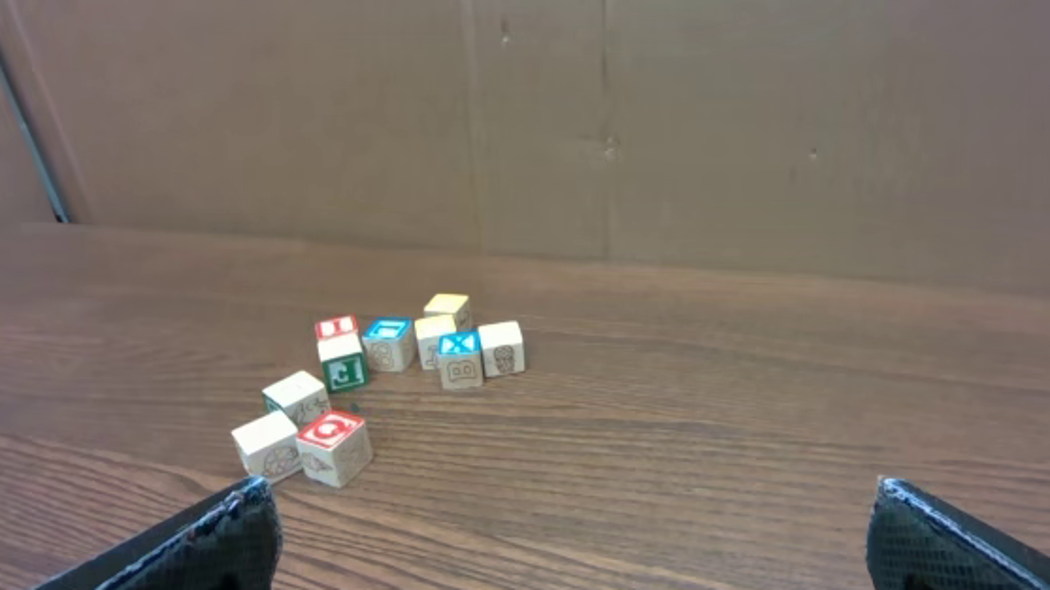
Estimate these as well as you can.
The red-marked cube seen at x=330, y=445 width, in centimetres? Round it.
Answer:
5 cm.
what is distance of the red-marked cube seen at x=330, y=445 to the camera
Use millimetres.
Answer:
355 mm.
